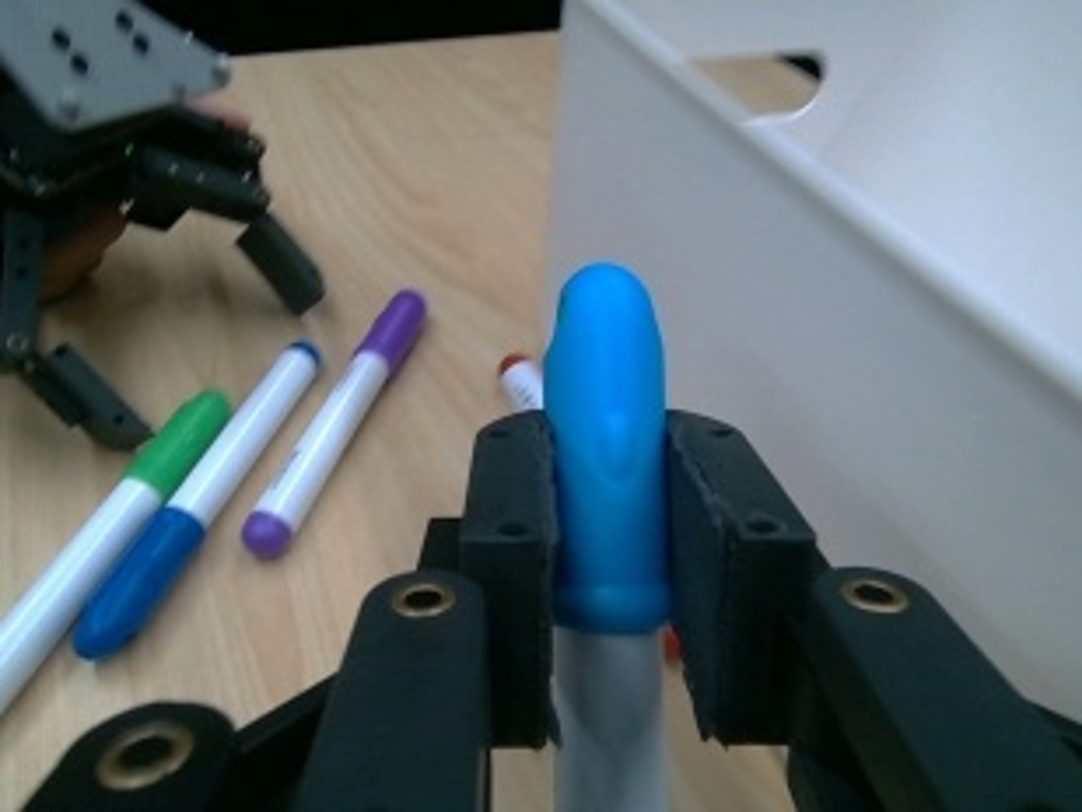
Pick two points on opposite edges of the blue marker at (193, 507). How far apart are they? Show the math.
True size ≈ 13.1 cm
Opposite edges: (84, 657), (311, 346)
Size in pixels = √((311 − 84)² + (657 − 346)²) = 385 px
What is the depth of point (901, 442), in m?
0.138
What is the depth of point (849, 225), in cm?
13.1
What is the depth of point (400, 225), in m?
0.381
